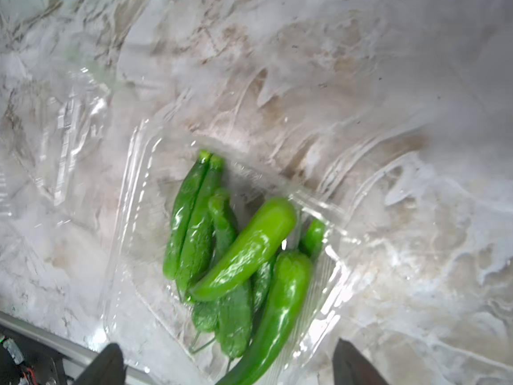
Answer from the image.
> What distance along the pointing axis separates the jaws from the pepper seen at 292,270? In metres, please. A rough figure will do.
About 0.07 m, forward only.
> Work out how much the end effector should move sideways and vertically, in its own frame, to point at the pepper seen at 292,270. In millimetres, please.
Shift 35 mm to the right and 27 mm down.
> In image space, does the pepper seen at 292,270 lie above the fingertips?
Yes.
